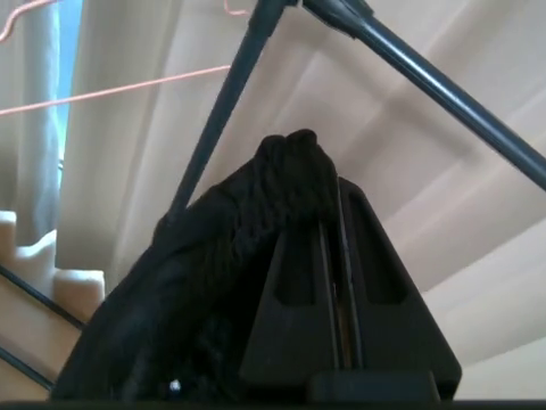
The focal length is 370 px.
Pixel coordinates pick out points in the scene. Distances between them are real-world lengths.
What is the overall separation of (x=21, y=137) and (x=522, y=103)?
1.00 meters

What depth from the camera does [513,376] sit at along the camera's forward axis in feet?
2.18

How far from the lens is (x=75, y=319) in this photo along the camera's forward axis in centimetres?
115.6

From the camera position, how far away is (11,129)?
0.97 m

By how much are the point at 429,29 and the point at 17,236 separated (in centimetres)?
130.3

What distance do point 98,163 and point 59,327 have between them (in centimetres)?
59.2

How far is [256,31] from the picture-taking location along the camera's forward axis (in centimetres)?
30.2

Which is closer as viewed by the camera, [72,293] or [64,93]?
[64,93]

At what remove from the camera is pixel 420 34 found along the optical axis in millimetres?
444

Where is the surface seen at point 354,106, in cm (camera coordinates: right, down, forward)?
(12.2, -14.7, 54.7)

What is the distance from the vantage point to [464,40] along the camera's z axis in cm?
42.9

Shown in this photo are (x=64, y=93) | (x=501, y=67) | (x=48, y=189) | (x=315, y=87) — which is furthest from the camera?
(x=48, y=189)

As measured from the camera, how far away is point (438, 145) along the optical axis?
48.2cm

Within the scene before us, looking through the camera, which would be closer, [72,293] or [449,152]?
[449,152]

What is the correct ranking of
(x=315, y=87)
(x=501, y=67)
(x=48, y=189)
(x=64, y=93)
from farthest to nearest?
(x=48, y=189) → (x=64, y=93) → (x=315, y=87) → (x=501, y=67)

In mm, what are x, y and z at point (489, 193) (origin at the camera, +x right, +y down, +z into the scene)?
(303, -17, 495)

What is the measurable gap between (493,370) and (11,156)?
1.27m

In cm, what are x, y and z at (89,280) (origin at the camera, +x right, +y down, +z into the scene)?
(-59.9, 24.8, 124.6)

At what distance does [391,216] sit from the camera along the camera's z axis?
1.845 feet

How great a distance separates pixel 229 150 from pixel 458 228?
0.40 meters

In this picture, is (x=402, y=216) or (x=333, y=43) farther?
(x=402, y=216)

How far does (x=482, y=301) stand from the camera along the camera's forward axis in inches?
23.52

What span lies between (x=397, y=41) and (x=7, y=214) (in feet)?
4.54
